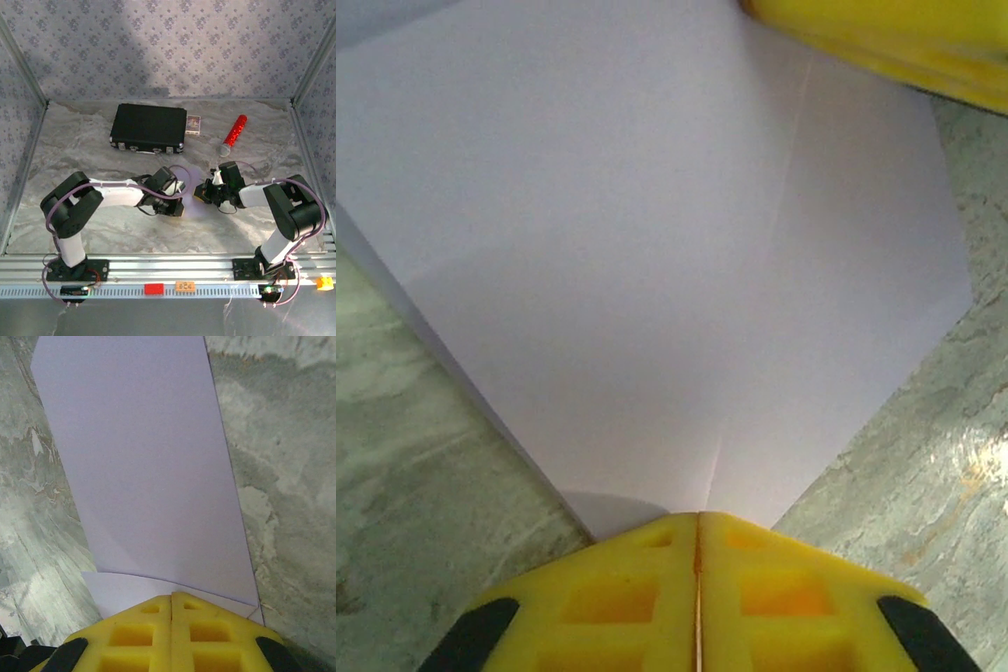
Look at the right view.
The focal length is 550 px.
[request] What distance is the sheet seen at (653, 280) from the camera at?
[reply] Roughly 8.1 cm from the viewpoint.
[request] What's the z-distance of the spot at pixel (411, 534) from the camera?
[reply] Looks like 7.0 cm.
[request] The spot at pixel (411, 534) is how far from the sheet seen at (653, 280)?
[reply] About 4.6 cm, straight-line.
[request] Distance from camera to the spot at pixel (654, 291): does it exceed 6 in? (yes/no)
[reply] no
